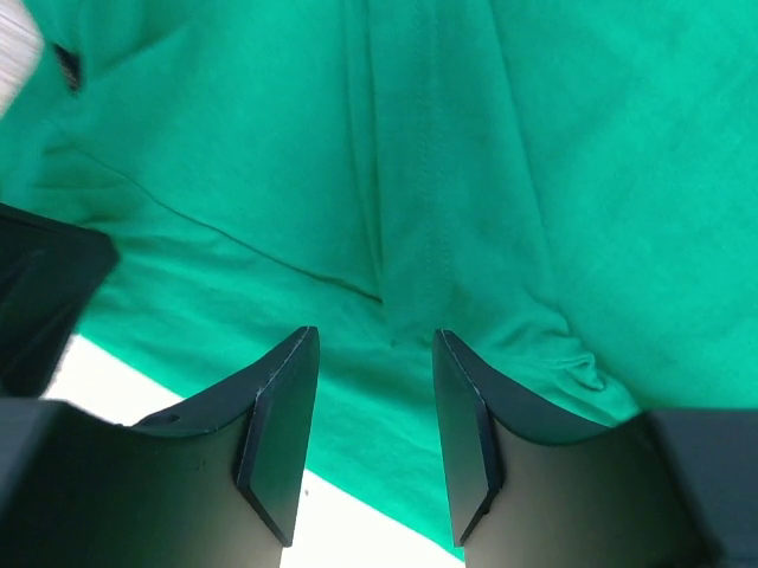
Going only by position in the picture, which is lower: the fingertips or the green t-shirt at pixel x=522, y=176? In the picture, the fingertips appear lower than the green t-shirt at pixel x=522, y=176.
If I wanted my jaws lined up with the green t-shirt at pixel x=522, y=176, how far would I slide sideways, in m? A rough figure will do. Something like 0.05 m right.
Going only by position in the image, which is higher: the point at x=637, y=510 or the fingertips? The fingertips are higher in the image.
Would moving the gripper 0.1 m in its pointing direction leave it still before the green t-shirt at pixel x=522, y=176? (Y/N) N.
